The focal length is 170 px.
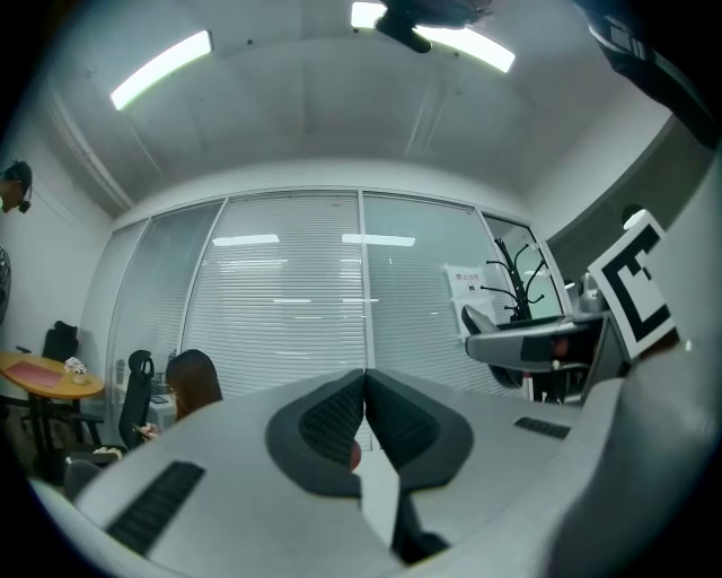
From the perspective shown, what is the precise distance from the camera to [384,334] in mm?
839

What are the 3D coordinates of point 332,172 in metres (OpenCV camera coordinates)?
(-0.255, -0.958, 1.246)

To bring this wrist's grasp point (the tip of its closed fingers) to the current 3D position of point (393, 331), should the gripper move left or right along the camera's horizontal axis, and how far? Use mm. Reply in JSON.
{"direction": "right", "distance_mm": 147}

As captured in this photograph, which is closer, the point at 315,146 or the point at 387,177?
the point at 387,177

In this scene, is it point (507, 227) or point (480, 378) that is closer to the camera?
point (480, 378)

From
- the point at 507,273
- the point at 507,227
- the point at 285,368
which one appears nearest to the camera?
the point at 285,368

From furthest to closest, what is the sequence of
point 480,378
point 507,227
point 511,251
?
point 507,227 → point 511,251 → point 480,378

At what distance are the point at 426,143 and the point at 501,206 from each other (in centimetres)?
113.0

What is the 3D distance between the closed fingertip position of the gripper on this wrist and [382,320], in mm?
770

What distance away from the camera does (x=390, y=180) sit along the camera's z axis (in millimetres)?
1282

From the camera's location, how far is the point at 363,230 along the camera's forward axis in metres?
1.047

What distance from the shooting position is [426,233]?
43.76 inches

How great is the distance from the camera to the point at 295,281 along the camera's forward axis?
0.886 metres

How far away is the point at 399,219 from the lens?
1129 mm

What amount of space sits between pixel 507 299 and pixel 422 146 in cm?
191.6

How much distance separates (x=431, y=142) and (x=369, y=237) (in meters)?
1.873

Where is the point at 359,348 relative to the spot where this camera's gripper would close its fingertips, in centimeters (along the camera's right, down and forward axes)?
(-2.5, 24.4, 68.9)

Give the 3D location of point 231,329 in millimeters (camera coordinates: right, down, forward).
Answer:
(-687, 220, 751)

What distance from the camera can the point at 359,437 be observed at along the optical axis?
644 millimetres

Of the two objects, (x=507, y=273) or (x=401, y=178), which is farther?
(x=401, y=178)

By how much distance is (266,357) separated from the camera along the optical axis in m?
0.730

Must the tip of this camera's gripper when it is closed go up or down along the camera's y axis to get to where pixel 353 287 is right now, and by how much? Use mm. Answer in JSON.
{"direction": "up", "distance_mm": 53}

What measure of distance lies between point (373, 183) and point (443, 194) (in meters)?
0.622

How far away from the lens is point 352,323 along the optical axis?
0.840 meters

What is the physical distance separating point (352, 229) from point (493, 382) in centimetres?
128.7

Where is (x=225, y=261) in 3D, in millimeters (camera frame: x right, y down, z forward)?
(-853, -161, 879)

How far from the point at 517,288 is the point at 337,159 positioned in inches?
66.06
